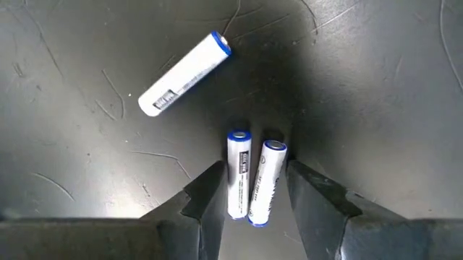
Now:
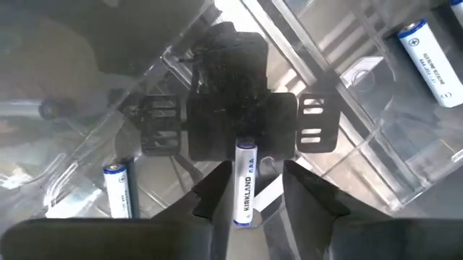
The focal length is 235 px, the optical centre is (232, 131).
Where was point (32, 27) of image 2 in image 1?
out of view
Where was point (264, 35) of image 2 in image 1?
out of view
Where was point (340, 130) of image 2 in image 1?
out of view
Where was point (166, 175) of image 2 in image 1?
out of view
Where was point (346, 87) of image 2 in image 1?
out of view
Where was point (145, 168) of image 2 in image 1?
out of view
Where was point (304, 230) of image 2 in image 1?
on the gripper
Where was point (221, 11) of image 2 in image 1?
out of view
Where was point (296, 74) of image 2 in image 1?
out of view
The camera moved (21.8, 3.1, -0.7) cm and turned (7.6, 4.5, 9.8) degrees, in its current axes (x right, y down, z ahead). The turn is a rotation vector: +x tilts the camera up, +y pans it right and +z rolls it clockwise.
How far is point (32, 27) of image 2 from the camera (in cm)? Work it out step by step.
Match in image 1: out of view, so can't triangulate
Estimated depth ≈ 10.6 cm
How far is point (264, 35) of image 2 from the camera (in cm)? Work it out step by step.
Match in image 1: out of view, so can't triangulate
Estimated depth ≈ 10.7 cm
